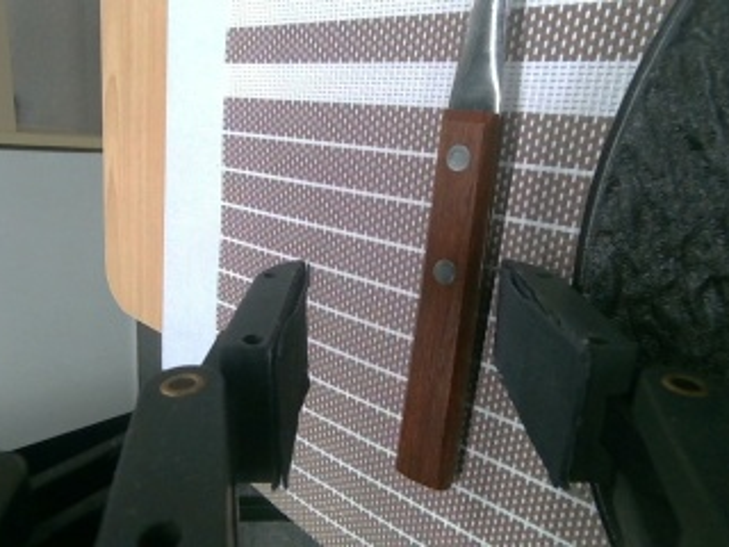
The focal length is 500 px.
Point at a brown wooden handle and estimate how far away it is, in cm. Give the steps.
Location: (443, 358)
Opposite edges: (424, 484), (474, 111)
Apparent span = √((474 − 424)² + (484 − 111)²) = 376 px
Actual span ≈ 9.7 cm
Depth = focal length × actual span / apparent span = 500 × 9.7 / 376 = 12.9 cm
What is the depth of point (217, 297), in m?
0.195
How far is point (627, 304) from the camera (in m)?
0.086
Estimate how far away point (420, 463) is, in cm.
13.5
